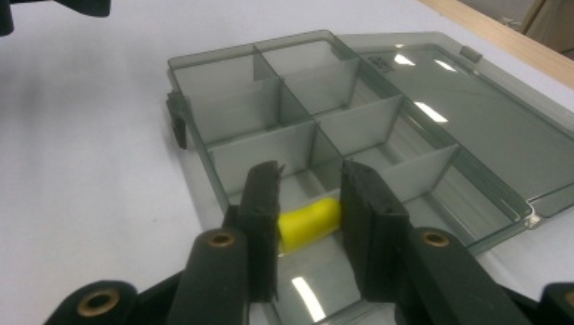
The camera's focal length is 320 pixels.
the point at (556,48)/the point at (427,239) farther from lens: The point at (556,48).
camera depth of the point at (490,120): 26 cm.
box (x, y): (264,146)
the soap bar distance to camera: Soap bar not found.
